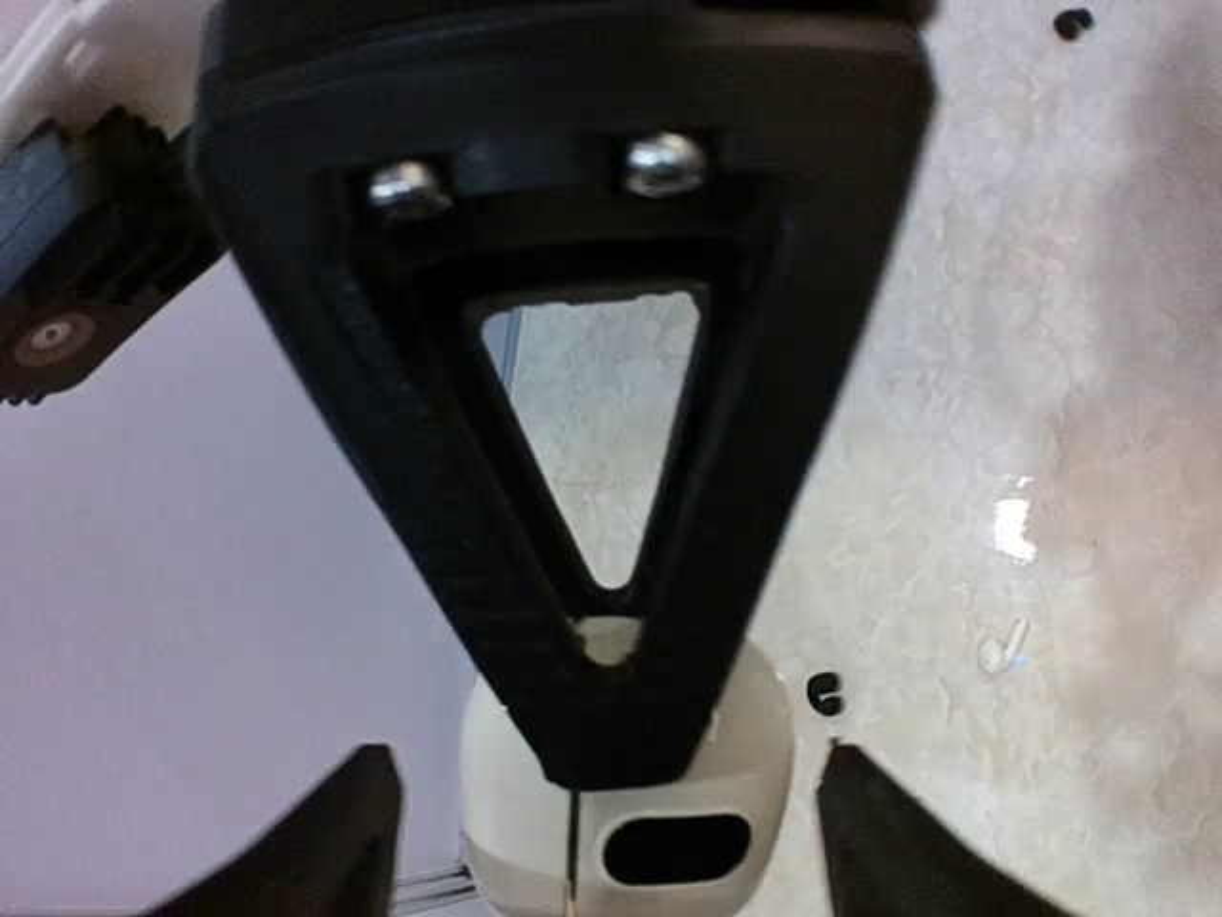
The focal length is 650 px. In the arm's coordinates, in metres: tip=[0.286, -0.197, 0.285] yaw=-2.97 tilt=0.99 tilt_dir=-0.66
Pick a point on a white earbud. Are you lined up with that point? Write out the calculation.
White earbud: pixel (995, 654)
Going straight down, the gripper lands at: (1000, 640)
Offset right in the picture ≈ -0.003 m
Offset up in the picture ≈ -0.008 m
Picture right, in the arm's axes = (cos(yaw), sin(yaw)) = (cos(-2.97), sin(-2.97)) = (-0.985, -0.171)
Picture up, in the arm's axes = (-sin(yaw), cos(yaw)) = (0.171, -0.985)
Move = offset right × picture right + offset up × picture up = -0.003 × (-0.985, -0.171) + (-0.008) × (0.171, -0.985) = (0.002, 0.008) m
New position = tip + move = (0.286, -0.197) + (0.002, 0.008) = (0.288, -0.189) m
Length of the move = √(0.002² + 0.008²) = 0.008 m
Lined up (within 0.02 m)? 0.008 < 0.02, so yes
